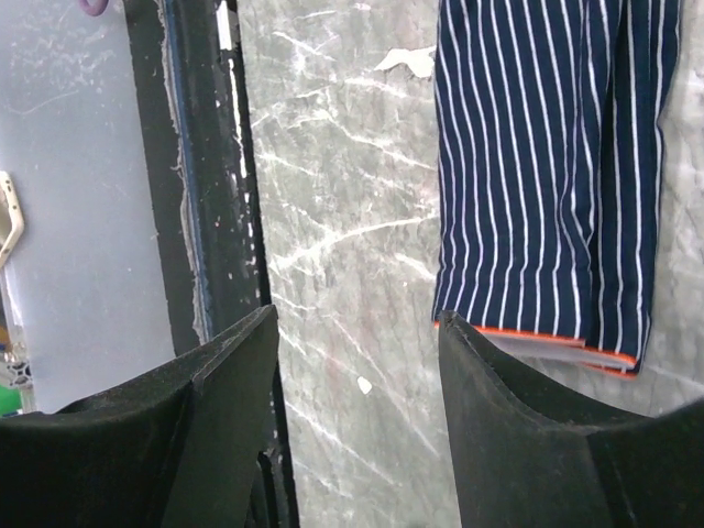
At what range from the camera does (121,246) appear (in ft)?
1.43

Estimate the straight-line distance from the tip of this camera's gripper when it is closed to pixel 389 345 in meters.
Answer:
0.12

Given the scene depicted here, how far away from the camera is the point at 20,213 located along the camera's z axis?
0.59m

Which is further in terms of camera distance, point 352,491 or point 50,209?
point 50,209

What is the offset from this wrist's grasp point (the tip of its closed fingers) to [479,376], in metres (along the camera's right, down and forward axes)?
(0.023, 0.003, -0.060)

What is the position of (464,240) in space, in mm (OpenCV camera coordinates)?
(49, -10, 204)

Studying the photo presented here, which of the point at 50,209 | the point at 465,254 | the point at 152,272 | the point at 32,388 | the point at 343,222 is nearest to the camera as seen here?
the point at 465,254

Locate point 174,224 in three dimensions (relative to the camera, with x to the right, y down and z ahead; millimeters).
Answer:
(-136, -30, 373)

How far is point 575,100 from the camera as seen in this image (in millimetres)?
174

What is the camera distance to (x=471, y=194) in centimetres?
20.3

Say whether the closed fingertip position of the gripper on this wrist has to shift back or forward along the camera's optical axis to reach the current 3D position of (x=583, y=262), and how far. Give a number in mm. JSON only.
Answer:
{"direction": "forward", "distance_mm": 25}

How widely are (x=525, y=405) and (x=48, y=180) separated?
58.1 centimetres

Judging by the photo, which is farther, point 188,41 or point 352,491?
point 188,41

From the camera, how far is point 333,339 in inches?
11.35

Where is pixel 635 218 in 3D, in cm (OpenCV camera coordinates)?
(10.4, -1.7, 17.0)

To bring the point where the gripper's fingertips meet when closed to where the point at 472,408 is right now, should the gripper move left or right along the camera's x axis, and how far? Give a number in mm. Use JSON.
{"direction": "right", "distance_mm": 23}

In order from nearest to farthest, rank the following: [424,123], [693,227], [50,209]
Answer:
[693,227], [424,123], [50,209]

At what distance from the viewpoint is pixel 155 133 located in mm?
372

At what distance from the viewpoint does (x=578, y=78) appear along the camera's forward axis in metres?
0.17

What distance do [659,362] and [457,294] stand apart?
82 millimetres

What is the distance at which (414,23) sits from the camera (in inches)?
8.87

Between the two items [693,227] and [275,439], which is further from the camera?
[275,439]

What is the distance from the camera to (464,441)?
0.333ft

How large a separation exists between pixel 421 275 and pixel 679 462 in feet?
0.68

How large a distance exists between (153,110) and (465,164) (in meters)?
0.27

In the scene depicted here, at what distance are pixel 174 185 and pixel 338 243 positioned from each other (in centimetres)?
16.1

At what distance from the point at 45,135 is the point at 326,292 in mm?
408
